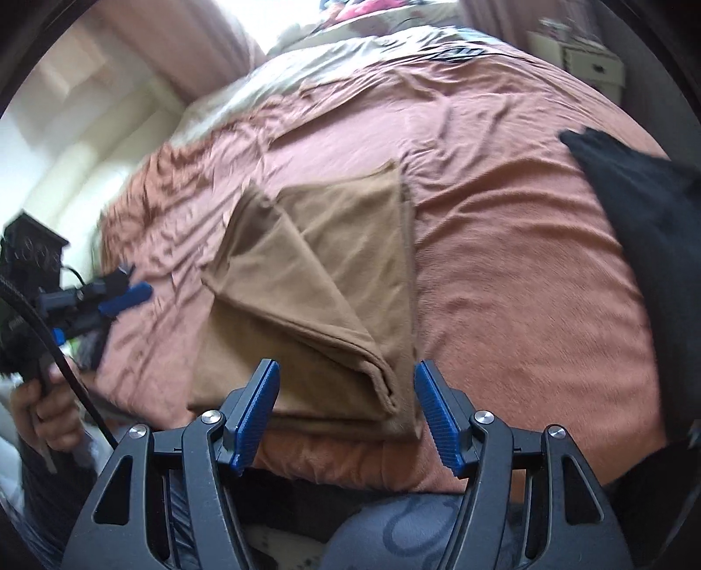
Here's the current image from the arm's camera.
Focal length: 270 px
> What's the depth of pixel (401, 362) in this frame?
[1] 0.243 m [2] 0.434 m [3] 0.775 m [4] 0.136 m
1
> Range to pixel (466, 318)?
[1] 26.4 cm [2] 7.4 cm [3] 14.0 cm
1
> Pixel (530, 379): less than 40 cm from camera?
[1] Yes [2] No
1
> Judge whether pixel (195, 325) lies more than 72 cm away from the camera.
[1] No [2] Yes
1
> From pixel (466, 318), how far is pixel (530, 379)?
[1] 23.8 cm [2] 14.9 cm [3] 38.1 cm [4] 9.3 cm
4
